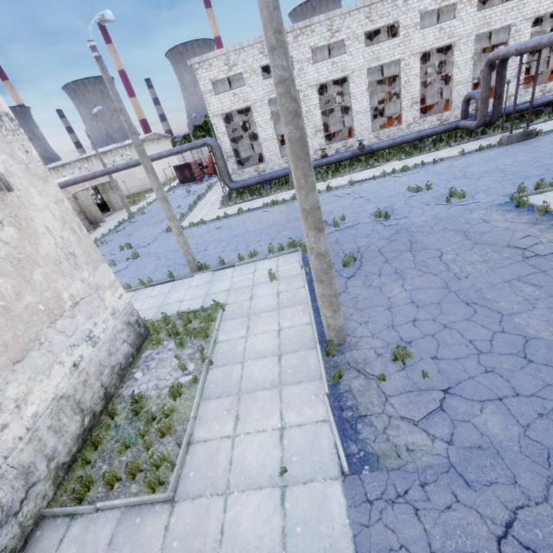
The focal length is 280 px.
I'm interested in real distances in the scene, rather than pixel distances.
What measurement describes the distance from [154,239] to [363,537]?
20.2 metres

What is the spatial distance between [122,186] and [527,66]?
81.5m

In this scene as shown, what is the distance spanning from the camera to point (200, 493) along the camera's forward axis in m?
4.91

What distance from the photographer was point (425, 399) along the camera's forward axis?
528 centimetres

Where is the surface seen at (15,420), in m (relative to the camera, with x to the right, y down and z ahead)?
(-4.89, 2.69, 5.18)

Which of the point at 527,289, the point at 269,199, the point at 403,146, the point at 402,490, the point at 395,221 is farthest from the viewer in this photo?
the point at 403,146

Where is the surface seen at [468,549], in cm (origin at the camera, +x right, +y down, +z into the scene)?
(246, 350, 354)

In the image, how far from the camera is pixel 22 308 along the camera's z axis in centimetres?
577

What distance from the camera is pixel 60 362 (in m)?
6.29

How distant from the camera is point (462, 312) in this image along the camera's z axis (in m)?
6.93

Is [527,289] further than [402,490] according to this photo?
Yes

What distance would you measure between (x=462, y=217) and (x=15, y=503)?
15120mm

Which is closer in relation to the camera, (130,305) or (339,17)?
(130,305)

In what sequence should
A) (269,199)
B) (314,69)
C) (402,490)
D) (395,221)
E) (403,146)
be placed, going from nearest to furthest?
(402,490), (395,221), (269,199), (314,69), (403,146)

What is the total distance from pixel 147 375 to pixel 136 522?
365 cm

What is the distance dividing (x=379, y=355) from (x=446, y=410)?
5.53 ft

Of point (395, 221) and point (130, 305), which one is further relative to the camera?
point (395, 221)

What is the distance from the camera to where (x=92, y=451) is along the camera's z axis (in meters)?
6.12

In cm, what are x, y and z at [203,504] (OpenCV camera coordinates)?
(-126, 392, 476)

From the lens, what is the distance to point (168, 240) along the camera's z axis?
19.3 metres

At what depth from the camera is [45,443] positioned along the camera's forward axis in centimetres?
560

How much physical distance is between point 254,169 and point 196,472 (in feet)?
89.3

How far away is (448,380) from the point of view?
5.52 m
